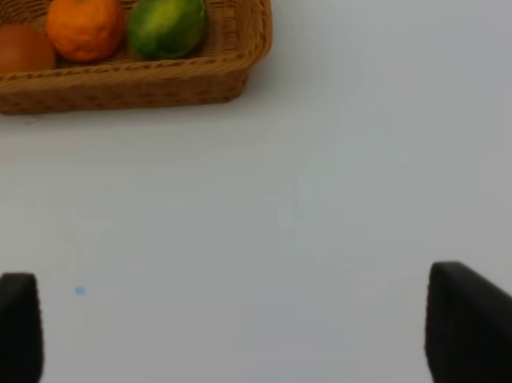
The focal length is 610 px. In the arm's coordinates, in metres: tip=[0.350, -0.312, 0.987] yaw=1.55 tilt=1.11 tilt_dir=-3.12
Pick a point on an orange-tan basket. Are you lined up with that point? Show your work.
Orange-tan basket: at (101, 87)
Where the gripper would land if lowered straight down: below the picture
Error right in the picture ~ -0.113 m
Error up in the picture ~ 0.316 m
Picture right, in the arm's axes = (cos(yaw), sin(yaw)) = (cos(1.55), sin(1.55)) = (0.021, 1.000)
Picture up, in the arm's axes = (-sin(yaw), cos(yaw)) = (-1.000, 0.021)
Move = error right * picture right + error up * picture up = -0.113 * (0.021, 1.000) + 0.316 * (-1.000, 0.021) = (-0.318, -0.106) m
Target = tip + move = (0.350, -0.312) + (-0.318, -0.106) = (0.032, -0.418) m
Distance to move = sqrt((-0.318)**2 + (-0.106)**2) = 0.335 m
Lined up (within 0.02 m)? 0.335 >= 0.02, so no
